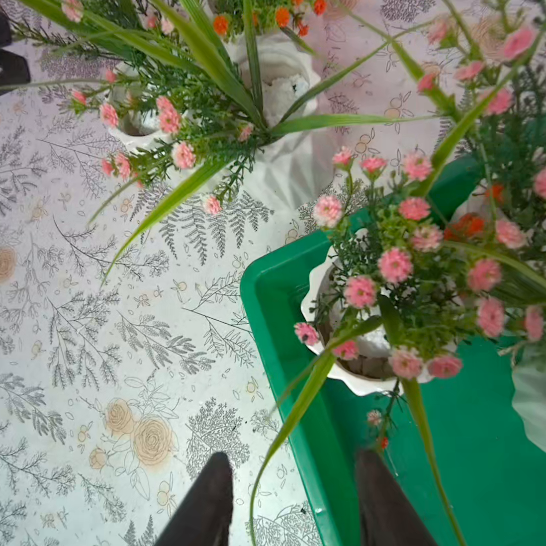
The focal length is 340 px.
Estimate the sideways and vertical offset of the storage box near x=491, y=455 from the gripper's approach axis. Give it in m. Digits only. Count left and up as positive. -0.133, -0.109
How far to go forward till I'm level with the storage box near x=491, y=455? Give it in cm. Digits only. 9.2
